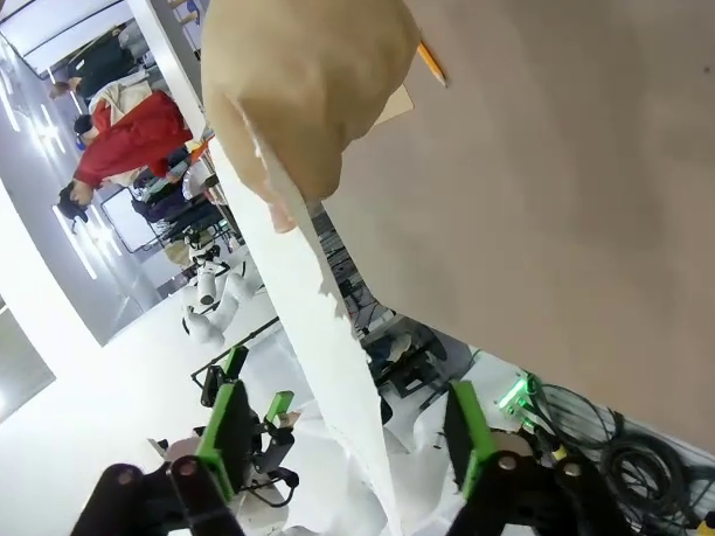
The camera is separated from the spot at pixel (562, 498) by 8.3 cm.
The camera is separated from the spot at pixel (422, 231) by 56.3 cm.
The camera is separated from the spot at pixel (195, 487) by 8.2 cm.
